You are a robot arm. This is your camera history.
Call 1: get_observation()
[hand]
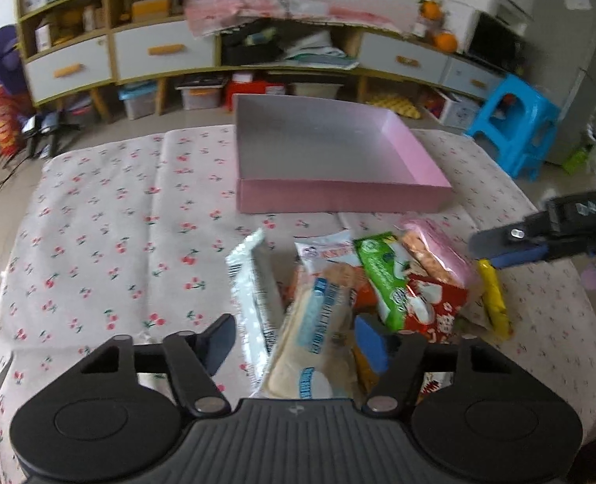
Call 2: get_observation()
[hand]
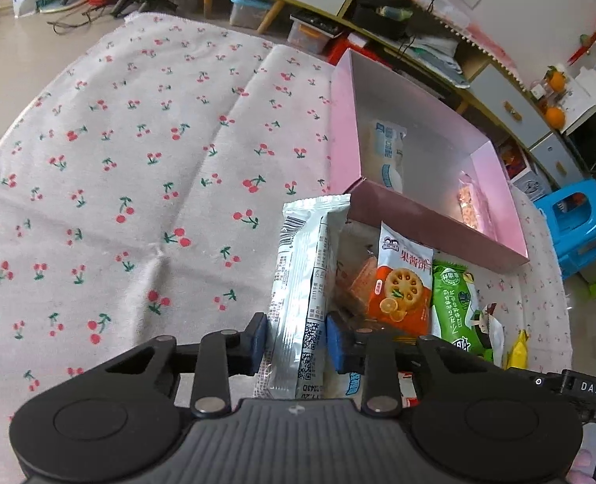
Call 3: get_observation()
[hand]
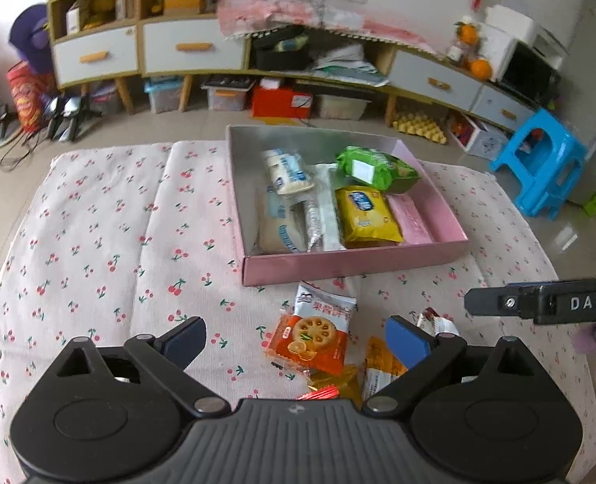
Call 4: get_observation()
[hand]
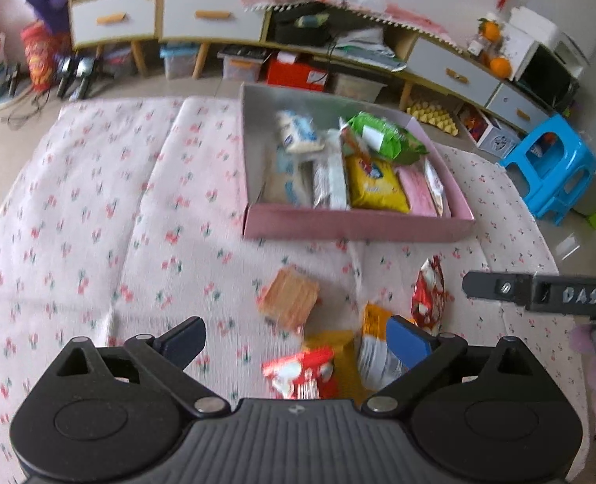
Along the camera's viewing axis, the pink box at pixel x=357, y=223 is 24.9 centimeters out.
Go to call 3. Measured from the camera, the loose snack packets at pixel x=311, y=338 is 20.2 centimeters away.
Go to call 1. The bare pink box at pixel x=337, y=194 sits 29.0 centimeters from the camera.
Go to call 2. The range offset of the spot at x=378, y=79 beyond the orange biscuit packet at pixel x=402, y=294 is 12.0 centimeters.
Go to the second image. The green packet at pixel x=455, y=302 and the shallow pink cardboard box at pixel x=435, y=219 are 6.8 centimeters apart.
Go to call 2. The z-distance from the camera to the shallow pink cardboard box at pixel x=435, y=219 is 21.0 centimeters.
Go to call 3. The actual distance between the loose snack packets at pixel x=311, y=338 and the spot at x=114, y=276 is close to 18.8 centimeters.
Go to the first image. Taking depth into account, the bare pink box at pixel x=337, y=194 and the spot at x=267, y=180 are 7.4 centimeters apart.
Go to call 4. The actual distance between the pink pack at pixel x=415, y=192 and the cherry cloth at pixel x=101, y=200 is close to 32.4 centimeters.
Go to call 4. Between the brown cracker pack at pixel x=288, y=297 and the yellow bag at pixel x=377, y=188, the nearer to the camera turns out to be the brown cracker pack.
